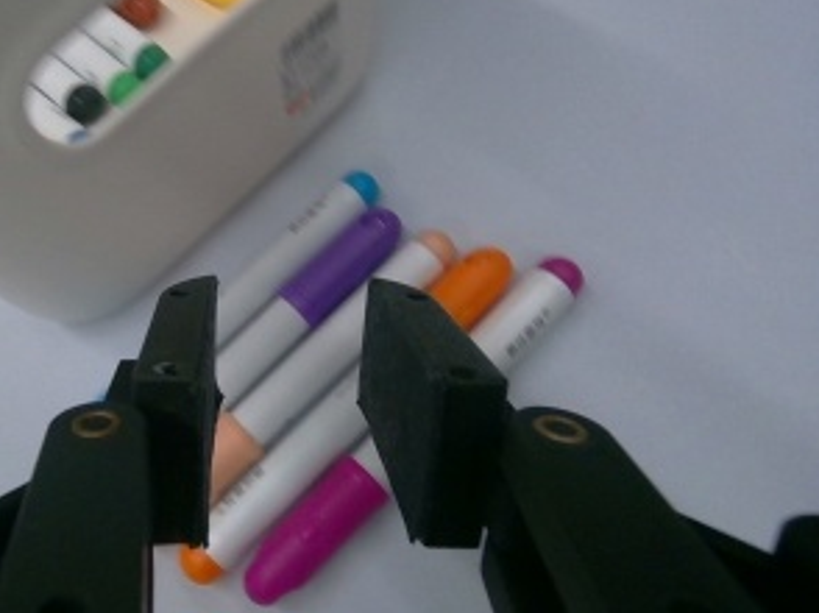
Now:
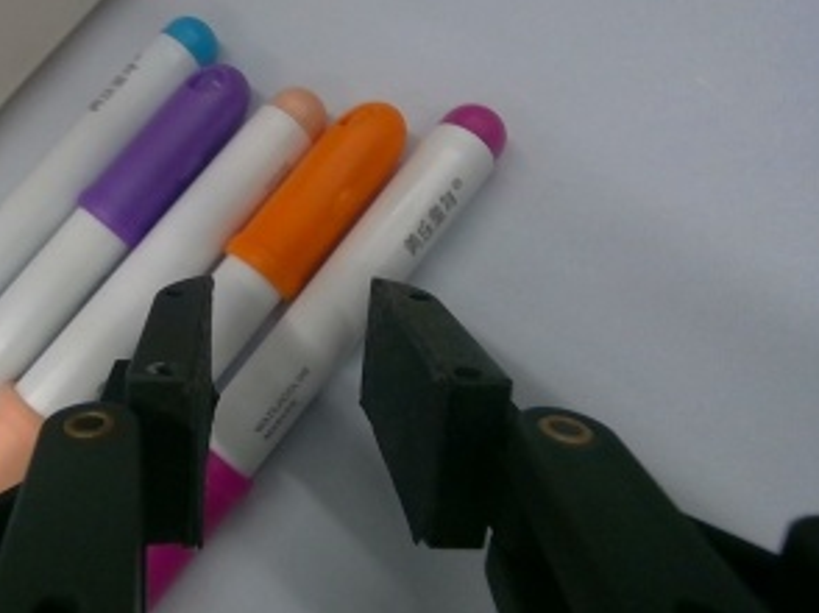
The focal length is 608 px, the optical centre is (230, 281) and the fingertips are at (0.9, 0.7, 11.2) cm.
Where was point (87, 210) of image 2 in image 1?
[285, 299]
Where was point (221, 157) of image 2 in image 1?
[379, 273]
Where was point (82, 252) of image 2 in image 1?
[279, 327]
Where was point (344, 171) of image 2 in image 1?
[466, 293]
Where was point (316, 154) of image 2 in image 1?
[447, 279]
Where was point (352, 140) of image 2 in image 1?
[473, 272]
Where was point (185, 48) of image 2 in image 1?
[358, 194]
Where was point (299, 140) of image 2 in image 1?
[435, 267]
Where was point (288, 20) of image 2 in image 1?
[431, 178]
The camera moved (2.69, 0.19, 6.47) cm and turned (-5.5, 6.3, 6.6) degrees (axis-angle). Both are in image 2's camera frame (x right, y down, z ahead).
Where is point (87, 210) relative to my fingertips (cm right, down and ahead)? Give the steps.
In image 1: (285, 299)
Lens distortion: small
Without the rotation = (285, 299) rotated by (5.5, -6.3, -6.6) degrees = (216, 238)
Parallax in x = 216 - 87 = 129 px
Pixels from centre = 216 - 230 = -14 px
Depth = (focal length * move right - pixels from centre * move ahead) / parallax = (608 * 2.69 - (-14) * 6.47) / 129 = (1635.52 - (-90.58)) / 129 = 1726.1 / 129 = 13.4 cm
Right of the camera = (x - centre x) * depth / focal length = (87 - 230) * 13.4 / 608 = -3.2 cm
Down from the camera = (y - centre y) * depth / focal length = (210 - 281) * 13.4 / 608 = -1.6 cm
Offset = (right, down, depth) - fingertips = (-3.2, -1.6, 13.4) - (0.9, 0.7, 11.2) = (-4.1, -2.3, 2.2) cm
Between the fingers? no
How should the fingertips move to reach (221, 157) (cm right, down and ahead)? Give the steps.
In image 1: (379, 273)
Lens distortion: small
Without the rotation = (379, 273) rotated by (5.5, -6.3, -6.6) degrees = (305, 202)
Parallax in x = 305 - 221 = 84 px
Pixels from centre = 305 - 230 = 75 px
Depth = (focal length * move right - pixels from centre * move ahead) / parallax = (608 * 2.69 - 75 * 6.47) / 84 = (1635.52 - 485.25) / 84 = 1150.27 / 84 = 13.7 cm
Right of the camera = (x - centre x) * depth / focal length = (221 - 230) * 13.7 / 608 = -0.2 cm
Down from the camera = (y - centre y) * depth / focal length = (157 - 281) * 13.7 / 608 = -2.8 cm
Offset = (right, down, depth) - fingertips = (-0.2, -2.8, 13.7) - (0.9, 0.7, 11.2) = (-1.1, -3.5, 2.5) cm
Between the fingers? no
